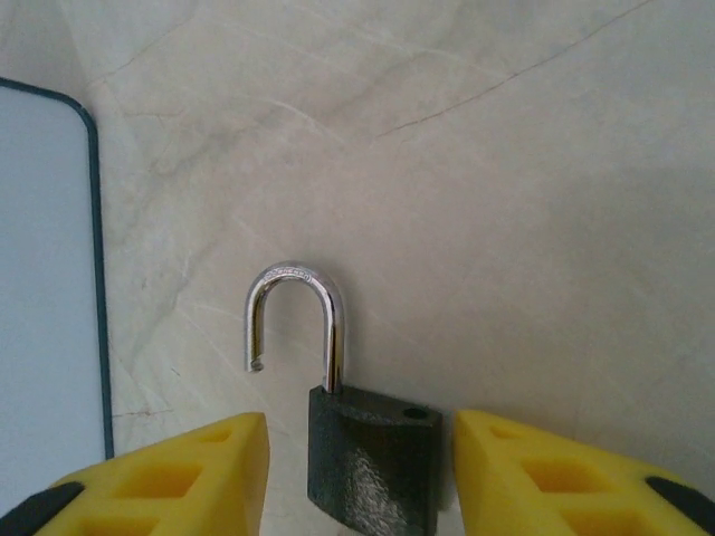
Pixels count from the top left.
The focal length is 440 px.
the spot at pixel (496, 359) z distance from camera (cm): 9.2
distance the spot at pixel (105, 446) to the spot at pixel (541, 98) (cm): 18.5
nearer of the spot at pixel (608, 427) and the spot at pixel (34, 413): spot at pixel (608, 427)
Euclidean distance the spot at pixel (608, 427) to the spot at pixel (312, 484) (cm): 6.5
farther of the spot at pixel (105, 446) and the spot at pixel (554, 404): spot at pixel (105, 446)
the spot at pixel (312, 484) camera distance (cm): 10.3
